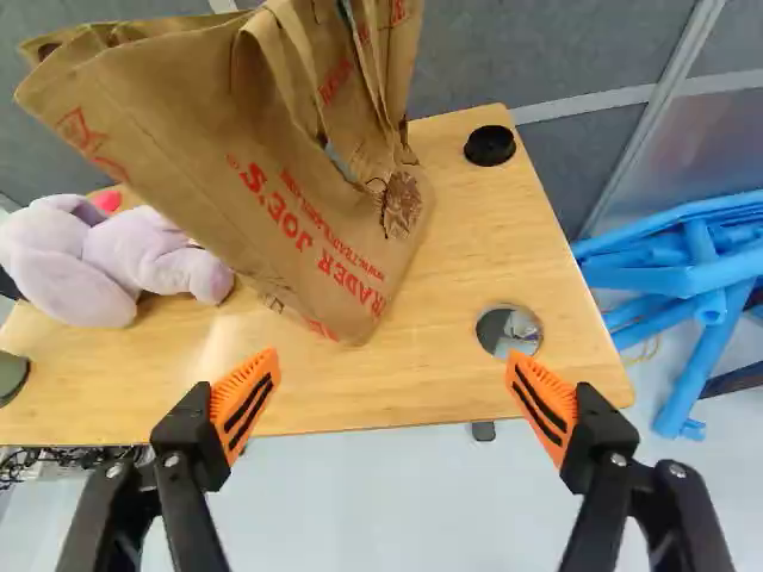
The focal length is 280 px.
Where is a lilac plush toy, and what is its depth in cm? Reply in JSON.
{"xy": [84, 265], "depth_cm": 38.6}
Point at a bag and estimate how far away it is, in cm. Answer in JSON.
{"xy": [253, 124], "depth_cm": 20.2}
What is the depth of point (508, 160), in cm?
50.9
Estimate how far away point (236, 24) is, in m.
0.161
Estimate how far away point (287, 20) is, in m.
0.177
